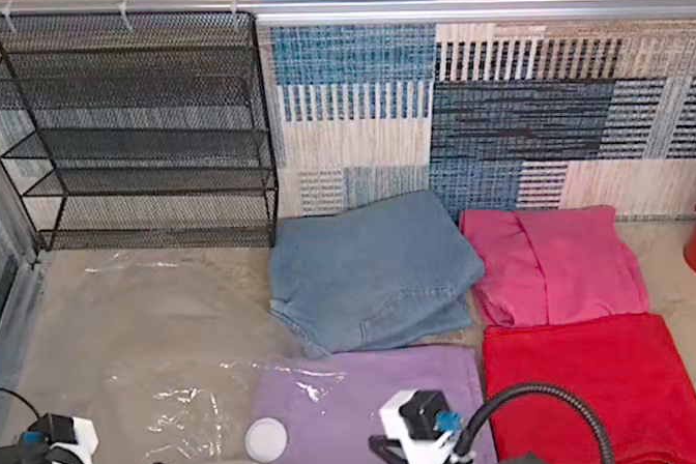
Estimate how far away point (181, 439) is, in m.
0.955
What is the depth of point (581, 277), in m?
1.092
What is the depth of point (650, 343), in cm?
103.5
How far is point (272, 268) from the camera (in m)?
1.128
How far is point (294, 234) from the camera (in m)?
1.132
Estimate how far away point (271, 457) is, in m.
0.954
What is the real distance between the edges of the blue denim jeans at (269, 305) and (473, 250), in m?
0.295
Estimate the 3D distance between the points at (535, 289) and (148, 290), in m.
0.573
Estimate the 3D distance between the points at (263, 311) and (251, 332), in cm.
3.5
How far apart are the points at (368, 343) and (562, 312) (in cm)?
26.7
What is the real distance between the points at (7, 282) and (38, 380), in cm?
24.4
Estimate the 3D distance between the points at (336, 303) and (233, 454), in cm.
24.9
